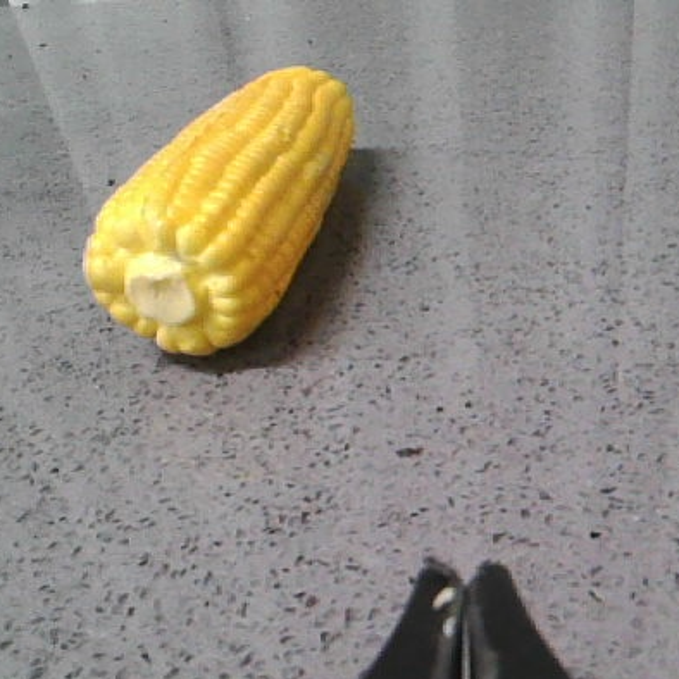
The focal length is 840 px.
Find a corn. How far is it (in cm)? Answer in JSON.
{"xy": [199, 245], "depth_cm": 21.1}
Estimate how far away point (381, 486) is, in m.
0.19
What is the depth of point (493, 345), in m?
0.24
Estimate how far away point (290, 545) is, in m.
0.18
